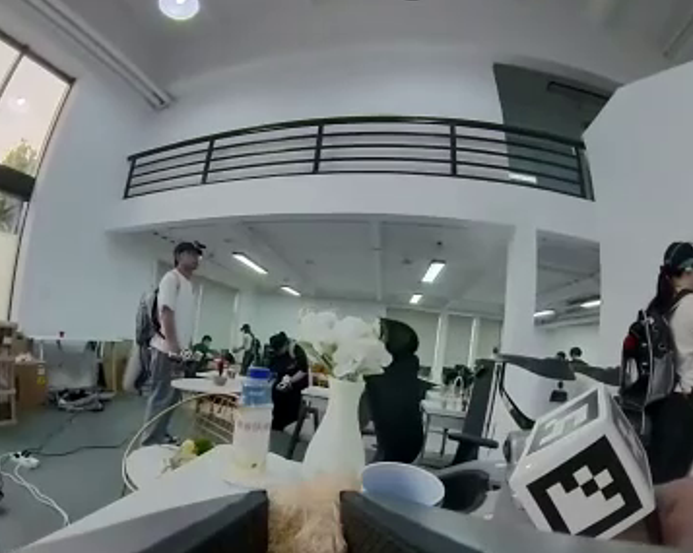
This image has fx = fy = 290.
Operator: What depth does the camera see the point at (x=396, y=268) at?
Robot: About 198.7 in
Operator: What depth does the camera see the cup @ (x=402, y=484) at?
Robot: About 8.8 in
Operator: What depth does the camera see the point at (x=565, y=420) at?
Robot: About 6.3 in
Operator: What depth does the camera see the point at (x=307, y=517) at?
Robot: About 3.2 in
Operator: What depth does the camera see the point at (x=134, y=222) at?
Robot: About 139.8 in
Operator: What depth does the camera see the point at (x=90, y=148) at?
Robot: About 125.3 in
